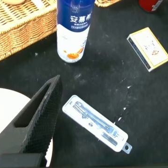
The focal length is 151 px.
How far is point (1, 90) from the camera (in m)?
0.190
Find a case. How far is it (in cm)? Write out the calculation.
Location: (95, 123)
Opposite edges: (90, 132), (102, 115)
Apparent size = sqrt((102 - 90)^2 + (132 - 115)^2) = 21 px
Actual size: about 3.5 cm
Depth = focal length * actual size / apparent size = 151 * 3.5 / 21 = 25.2 cm
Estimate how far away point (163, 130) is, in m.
0.305
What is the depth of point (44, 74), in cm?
27.9
